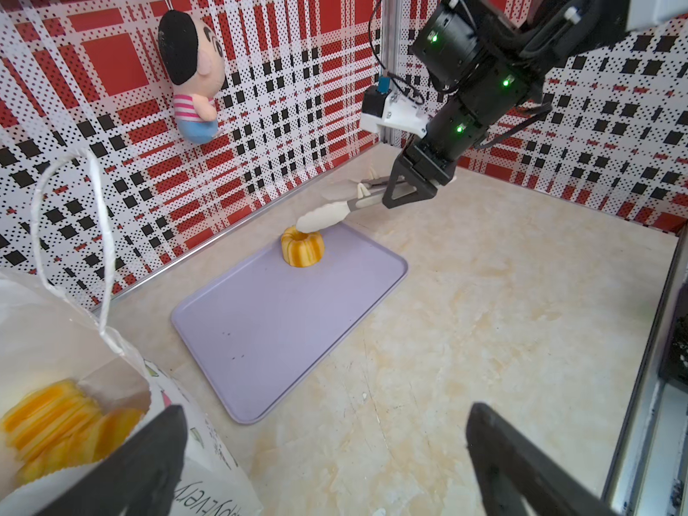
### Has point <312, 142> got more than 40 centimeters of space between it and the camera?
Yes

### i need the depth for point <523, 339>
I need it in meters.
About 0.450 meters

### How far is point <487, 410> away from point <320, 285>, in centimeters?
About 45.1 centimeters

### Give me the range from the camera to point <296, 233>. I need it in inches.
About 22.7 inches

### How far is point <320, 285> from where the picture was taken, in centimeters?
About 53.3 centimeters

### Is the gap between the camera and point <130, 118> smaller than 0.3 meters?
No

